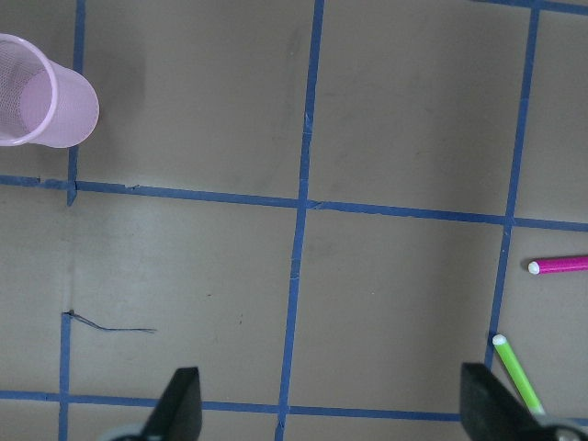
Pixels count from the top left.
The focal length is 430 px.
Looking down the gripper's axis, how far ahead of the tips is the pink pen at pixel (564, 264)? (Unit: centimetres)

32.4 cm

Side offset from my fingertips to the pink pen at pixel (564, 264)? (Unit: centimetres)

29.2 cm right

